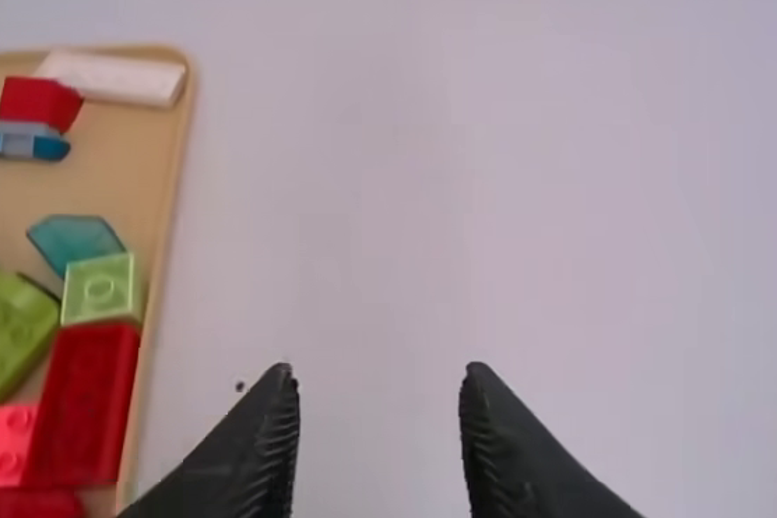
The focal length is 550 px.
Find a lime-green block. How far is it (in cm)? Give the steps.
Location: (101, 291)
Edge pixels: (63, 289), (141, 289)
Span in pixels = 141 - 63 = 78 px
Real span ≈ 3.5 cm
Distance = focal length · real span / span in pixels = 550 · 3.5 / 78 = 24.7 cm
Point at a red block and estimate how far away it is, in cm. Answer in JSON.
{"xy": [84, 405], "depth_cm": 22.6}
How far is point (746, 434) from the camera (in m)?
0.243
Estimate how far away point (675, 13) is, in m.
0.420
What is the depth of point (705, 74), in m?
0.380
